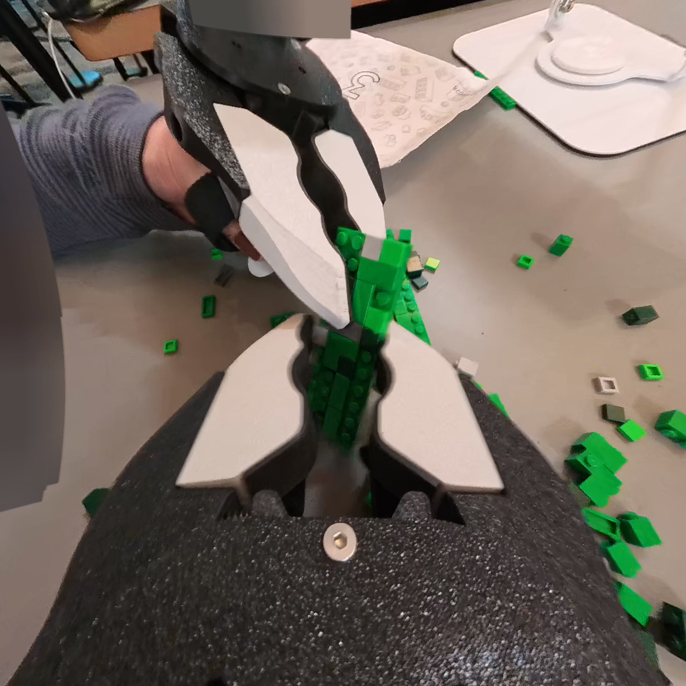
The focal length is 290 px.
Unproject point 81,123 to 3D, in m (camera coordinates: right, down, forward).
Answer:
(-0.143, -0.121, 0.158)

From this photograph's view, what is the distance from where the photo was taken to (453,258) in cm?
19.5

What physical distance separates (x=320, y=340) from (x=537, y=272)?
0.152 m

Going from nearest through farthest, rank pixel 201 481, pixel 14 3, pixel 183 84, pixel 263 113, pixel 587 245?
pixel 201 481 < pixel 183 84 < pixel 263 113 < pixel 587 245 < pixel 14 3

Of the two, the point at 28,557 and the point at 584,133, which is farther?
the point at 584,133

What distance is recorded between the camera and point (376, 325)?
108 mm

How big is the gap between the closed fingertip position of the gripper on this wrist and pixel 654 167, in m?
0.267

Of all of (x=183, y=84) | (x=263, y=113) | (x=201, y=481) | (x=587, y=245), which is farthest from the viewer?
(x=587, y=245)

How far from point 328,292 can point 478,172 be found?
7.95 inches

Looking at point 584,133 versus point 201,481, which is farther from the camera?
point 584,133

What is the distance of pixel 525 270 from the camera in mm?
186

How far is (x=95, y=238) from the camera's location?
0.210 m

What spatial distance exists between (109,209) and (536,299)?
0.905 ft

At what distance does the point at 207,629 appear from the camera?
0.132 ft

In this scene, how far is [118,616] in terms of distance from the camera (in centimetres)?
4.1

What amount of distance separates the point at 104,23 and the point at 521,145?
0.447 m

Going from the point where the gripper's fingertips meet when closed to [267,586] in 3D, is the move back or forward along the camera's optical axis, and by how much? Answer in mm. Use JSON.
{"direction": "back", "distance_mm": 99}

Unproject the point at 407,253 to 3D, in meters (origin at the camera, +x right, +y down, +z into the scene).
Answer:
(0.022, -0.030, 0.098)

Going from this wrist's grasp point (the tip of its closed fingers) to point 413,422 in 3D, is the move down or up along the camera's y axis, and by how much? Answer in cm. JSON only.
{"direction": "down", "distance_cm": 3.1}

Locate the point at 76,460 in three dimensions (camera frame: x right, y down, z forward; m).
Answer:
(-0.149, 0.066, 0.161)

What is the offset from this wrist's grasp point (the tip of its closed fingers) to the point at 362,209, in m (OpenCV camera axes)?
(0.008, -0.047, -0.021)

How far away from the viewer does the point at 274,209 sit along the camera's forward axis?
10.0 cm

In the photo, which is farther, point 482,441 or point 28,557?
point 28,557

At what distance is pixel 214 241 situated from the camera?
0.128m

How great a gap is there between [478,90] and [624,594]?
0.353 m

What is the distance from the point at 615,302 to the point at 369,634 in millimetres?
215

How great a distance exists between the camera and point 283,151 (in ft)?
0.371
